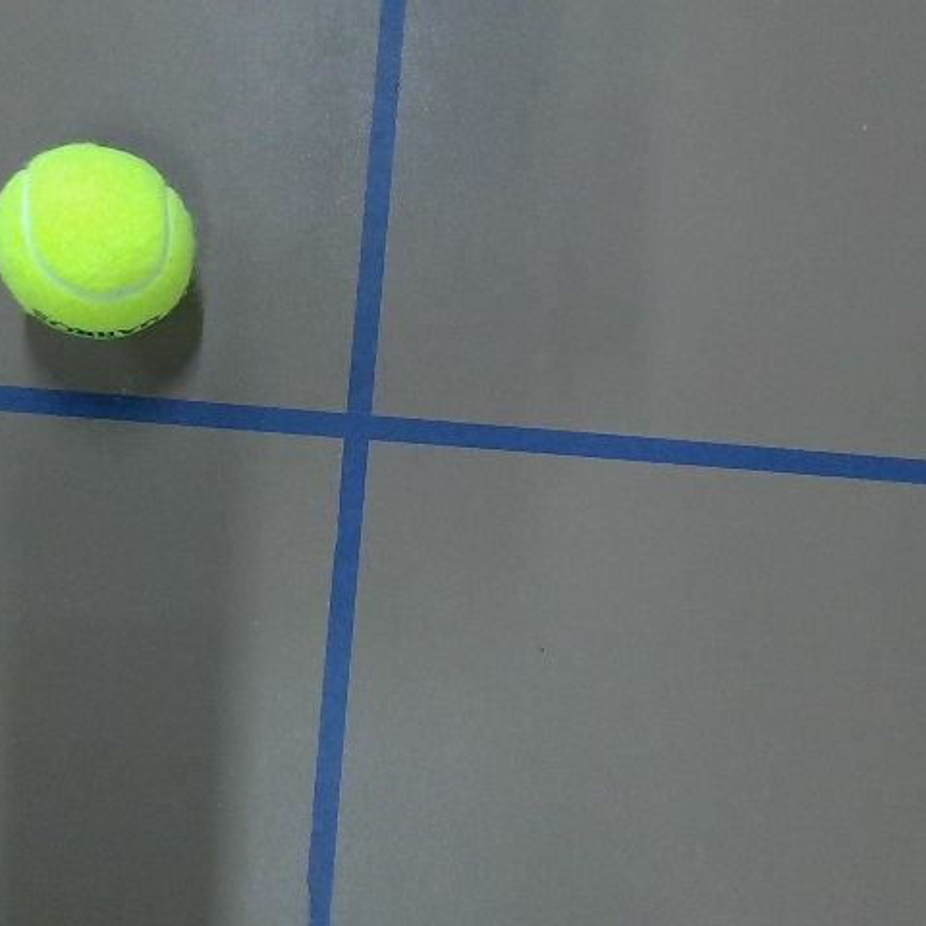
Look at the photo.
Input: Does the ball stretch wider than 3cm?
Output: Yes
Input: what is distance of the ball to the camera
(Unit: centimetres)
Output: Measured from the camera, the ball is 29.4cm away.
